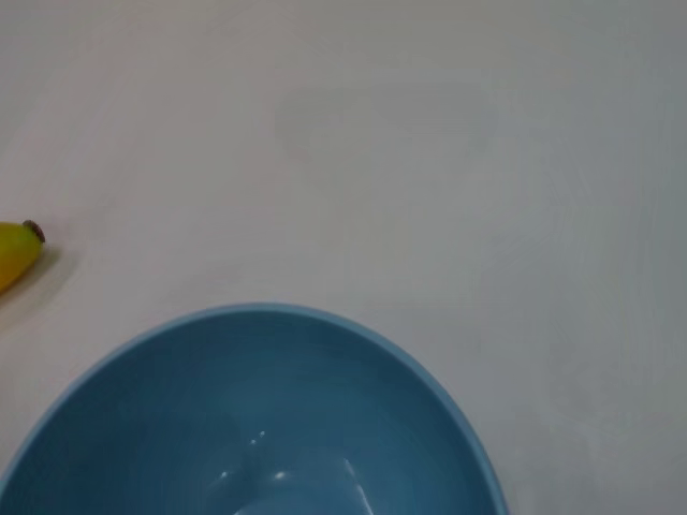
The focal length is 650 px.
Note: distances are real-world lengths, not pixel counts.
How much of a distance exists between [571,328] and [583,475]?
55 millimetres

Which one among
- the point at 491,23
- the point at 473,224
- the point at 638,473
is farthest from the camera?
the point at 491,23

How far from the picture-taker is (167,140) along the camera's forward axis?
13.64 inches

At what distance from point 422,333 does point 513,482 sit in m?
0.065

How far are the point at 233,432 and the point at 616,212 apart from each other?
0.178 meters

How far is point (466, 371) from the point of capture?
0.252 m

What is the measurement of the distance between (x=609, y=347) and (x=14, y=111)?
345 mm

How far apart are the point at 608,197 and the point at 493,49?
10.5 cm

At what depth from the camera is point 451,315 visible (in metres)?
0.264

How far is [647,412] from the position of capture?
0.763ft

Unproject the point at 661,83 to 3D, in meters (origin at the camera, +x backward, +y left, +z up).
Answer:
(-0.304, -0.144, 0.082)

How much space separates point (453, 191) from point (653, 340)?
0.103m

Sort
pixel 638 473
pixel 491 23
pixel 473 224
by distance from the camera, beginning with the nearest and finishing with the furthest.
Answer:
pixel 638 473 < pixel 473 224 < pixel 491 23

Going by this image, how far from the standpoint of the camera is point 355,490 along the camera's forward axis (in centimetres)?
23.6

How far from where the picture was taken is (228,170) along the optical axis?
12.90 inches

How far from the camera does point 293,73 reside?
0.354 meters

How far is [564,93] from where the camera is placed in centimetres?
31.1

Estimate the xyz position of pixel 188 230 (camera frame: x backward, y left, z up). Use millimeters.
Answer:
(-313, 78, 14)

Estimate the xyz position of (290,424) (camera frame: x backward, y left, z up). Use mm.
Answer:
(-240, 22, -61)

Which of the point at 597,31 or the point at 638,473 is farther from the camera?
the point at 597,31

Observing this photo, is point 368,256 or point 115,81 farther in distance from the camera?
point 115,81

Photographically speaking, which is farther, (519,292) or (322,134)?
(322,134)

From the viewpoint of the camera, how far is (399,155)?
0.312 metres
